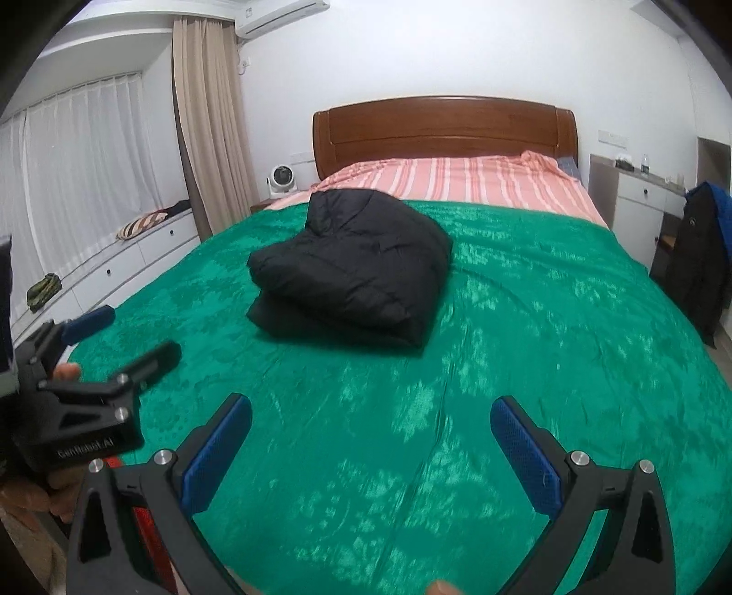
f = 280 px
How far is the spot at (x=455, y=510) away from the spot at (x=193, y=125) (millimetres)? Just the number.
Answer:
2531
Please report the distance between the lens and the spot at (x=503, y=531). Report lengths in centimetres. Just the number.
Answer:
18.0
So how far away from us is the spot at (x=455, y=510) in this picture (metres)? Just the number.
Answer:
0.210
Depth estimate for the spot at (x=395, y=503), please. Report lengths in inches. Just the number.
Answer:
8.9
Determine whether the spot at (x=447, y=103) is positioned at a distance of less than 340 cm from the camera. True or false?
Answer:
true
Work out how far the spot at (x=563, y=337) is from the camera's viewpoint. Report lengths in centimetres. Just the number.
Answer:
38.1
